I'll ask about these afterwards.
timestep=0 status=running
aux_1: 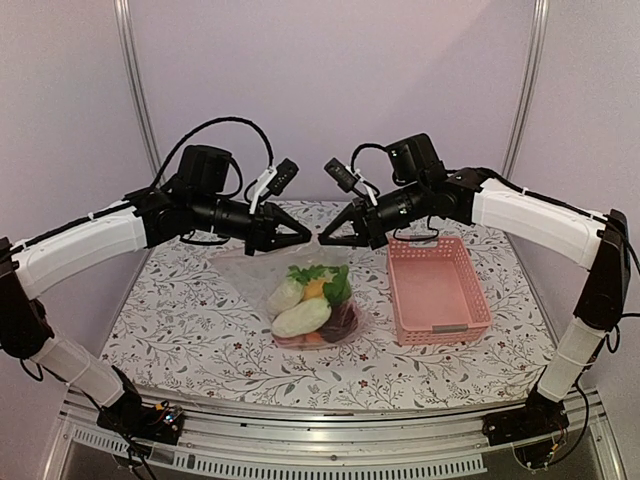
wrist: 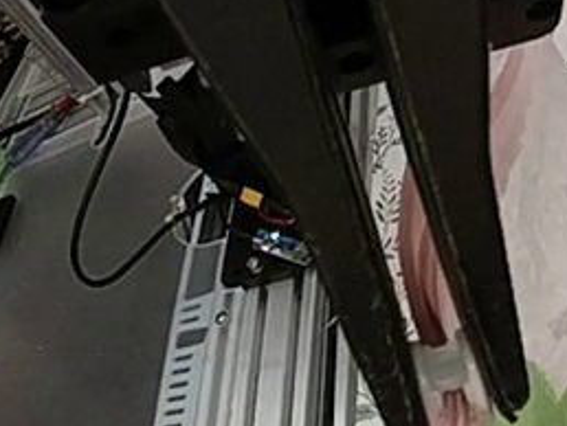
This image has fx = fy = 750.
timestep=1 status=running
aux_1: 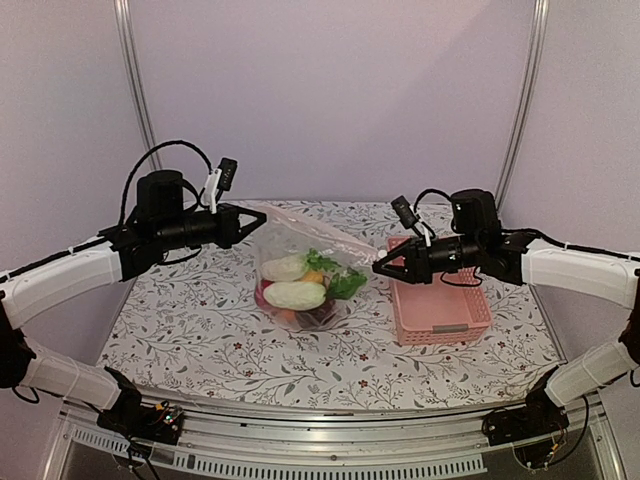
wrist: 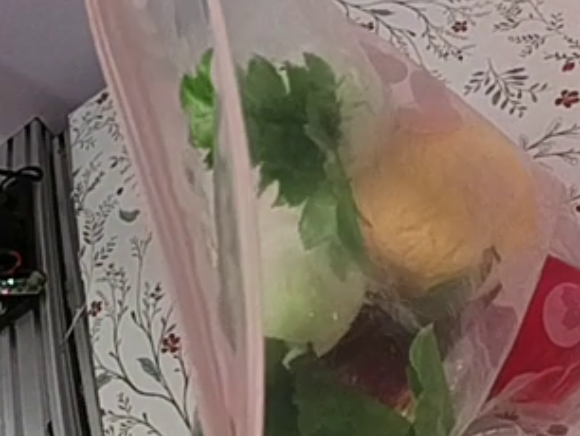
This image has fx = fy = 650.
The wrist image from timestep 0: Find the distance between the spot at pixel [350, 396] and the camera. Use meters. 0.459
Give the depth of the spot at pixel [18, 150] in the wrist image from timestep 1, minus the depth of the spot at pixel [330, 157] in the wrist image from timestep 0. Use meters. 0.621
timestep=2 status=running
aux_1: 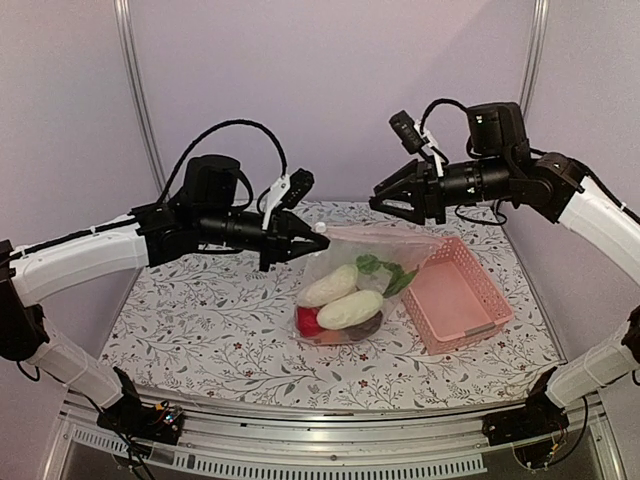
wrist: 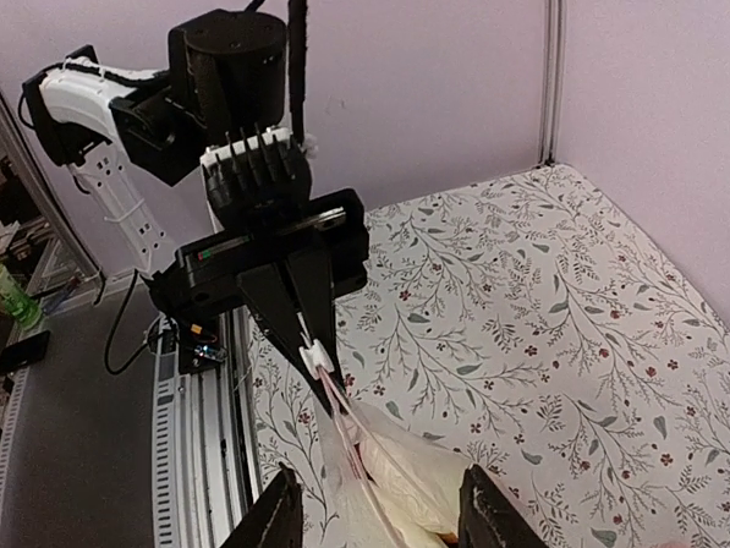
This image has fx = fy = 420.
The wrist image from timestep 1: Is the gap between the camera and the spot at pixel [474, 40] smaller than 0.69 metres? yes
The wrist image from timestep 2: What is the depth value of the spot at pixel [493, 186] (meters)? 0.794
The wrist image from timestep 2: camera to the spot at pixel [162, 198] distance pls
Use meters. 0.732
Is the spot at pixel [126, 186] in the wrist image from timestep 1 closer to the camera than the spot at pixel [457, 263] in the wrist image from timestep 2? yes
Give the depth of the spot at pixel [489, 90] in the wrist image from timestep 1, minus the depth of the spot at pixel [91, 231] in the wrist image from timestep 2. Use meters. -0.270
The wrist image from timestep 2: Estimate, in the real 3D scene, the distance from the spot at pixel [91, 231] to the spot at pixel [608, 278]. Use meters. 0.943
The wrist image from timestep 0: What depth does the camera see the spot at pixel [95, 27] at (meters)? 0.122
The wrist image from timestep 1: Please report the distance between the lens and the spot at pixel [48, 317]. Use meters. 0.508
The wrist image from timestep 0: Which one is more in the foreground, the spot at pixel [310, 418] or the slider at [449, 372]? slider at [449, 372]
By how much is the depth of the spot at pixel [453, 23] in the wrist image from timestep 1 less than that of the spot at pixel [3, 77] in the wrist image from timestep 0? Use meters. 0.710
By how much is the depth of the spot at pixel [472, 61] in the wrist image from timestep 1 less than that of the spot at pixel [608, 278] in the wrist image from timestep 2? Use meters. 0.123
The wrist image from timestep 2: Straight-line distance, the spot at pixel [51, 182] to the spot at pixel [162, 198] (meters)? 0.228
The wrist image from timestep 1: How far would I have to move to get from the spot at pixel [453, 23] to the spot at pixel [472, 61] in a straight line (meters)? 0.053
